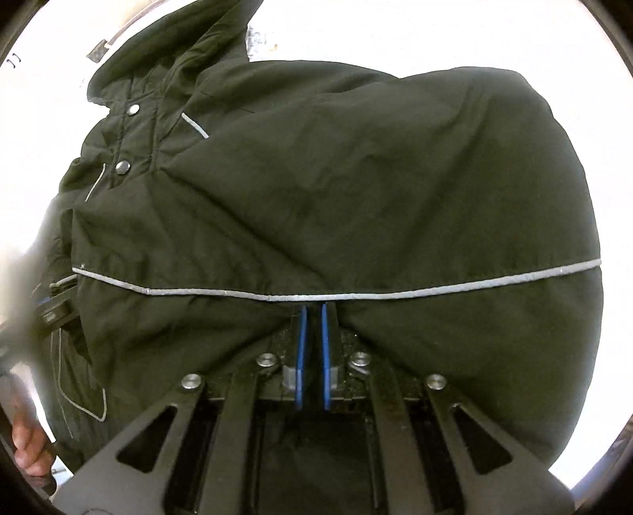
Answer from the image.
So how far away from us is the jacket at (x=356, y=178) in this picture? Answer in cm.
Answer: 11.9 centimeters.
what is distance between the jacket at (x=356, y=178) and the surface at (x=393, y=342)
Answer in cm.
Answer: About 8.3 centimeters apart.
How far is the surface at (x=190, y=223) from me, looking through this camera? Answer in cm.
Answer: 14.6 centimeters.
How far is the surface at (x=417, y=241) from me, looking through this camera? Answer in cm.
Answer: The depth is 11.4 centimeters.
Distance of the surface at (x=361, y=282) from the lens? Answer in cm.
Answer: Looks like 12.0 centimeters.
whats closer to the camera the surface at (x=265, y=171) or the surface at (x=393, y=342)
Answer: The surface at (x=393, y=342) is the nearer one.
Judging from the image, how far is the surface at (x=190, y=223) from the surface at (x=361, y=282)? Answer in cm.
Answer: The distance is about 11.4 centimeters.
